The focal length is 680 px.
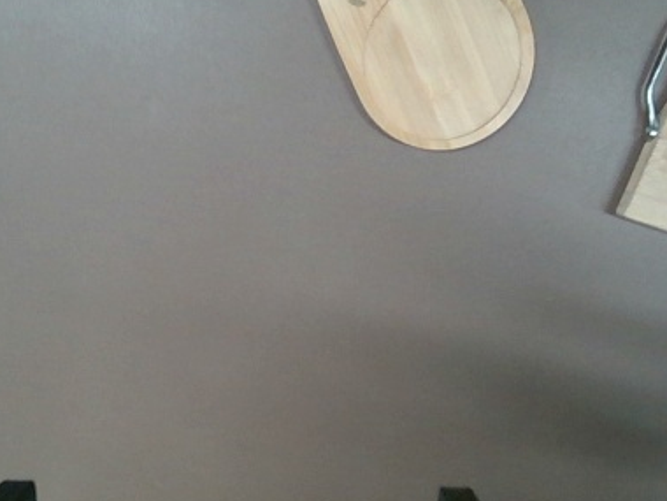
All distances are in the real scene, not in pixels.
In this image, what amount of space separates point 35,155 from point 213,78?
15.8cm

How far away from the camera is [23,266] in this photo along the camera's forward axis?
55.5 centimetres

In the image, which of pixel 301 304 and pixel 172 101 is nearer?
pixel 172 101

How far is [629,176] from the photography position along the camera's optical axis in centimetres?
56.1

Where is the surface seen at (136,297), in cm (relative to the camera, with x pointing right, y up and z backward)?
(-16.8, -4.0, -56.5)

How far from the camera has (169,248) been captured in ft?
1.83

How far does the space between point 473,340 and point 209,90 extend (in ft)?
0.98

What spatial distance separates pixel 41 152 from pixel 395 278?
1.009 ft

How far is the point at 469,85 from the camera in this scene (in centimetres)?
53.2

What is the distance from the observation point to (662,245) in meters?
0.57

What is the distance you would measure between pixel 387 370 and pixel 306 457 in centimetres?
10.9

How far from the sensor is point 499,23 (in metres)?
0.52

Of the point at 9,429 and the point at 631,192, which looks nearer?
the point at 631,192

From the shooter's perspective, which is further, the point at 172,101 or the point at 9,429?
the point at 9,429

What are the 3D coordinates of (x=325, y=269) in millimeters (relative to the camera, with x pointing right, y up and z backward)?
(-8, -16, -567)

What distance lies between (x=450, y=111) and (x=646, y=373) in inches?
11.19

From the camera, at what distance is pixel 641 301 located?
0.58 metres

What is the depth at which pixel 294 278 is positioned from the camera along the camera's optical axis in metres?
0.57

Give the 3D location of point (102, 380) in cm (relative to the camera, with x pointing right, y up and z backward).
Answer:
(-20.3, -11.4, -58.1)

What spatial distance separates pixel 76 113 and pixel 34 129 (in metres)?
0.04

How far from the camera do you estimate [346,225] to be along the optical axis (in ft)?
1.84
